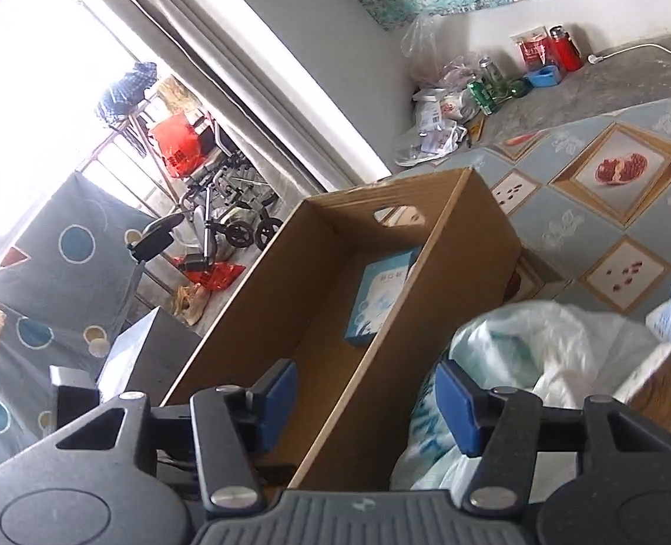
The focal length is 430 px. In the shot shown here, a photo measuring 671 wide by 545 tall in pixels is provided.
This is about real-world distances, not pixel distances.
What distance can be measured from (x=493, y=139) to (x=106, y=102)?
2012 millimetres

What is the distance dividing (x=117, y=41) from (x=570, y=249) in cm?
319.2

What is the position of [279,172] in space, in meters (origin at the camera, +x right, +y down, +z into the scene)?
(-0.263, -0.467, 2.029)

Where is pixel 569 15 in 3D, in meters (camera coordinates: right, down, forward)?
(0.920, -1.035, 1.360)

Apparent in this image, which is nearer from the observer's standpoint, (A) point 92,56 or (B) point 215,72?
(B) point 215,72

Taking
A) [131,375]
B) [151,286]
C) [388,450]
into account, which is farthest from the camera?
[151,286]

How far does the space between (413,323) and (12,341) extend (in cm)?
248.1

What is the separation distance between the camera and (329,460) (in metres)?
0.33

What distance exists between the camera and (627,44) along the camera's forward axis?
1.32m

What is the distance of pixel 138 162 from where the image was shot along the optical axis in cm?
258.3

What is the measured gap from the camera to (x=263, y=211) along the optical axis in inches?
85.15

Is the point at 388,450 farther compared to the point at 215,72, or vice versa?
the point at 215,72

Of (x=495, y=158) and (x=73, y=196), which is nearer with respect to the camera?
(x=495, y=158)

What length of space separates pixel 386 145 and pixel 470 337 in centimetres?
164.0

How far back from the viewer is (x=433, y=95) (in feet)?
5.90

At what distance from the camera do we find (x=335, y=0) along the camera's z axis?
5.476 feet

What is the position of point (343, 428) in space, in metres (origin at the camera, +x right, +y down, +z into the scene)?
(0.005, 0.121, 0.329)

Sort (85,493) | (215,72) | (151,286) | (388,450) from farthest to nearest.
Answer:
(151,286) > (215,72) > (388,450) > (85,493)

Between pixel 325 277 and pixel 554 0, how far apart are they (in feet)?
5.08

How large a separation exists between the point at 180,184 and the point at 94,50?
4.154 ft

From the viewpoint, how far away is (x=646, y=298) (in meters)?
0.32

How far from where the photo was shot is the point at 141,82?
213.9 cm

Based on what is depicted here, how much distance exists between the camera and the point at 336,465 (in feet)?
1.08
